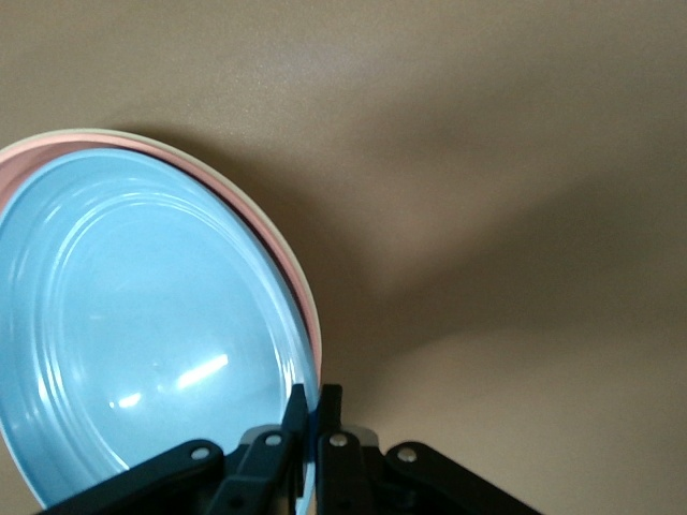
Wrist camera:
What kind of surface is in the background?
A plain tan or beige surface
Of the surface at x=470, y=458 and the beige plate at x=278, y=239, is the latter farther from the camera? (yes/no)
No
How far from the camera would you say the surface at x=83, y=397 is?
181 mm
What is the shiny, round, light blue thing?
It looks like a plate or shallow dish with a raised rim.
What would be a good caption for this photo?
A black robotic gripper reaches the edge of a stack of pastel plates.
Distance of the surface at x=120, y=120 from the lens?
195 mm
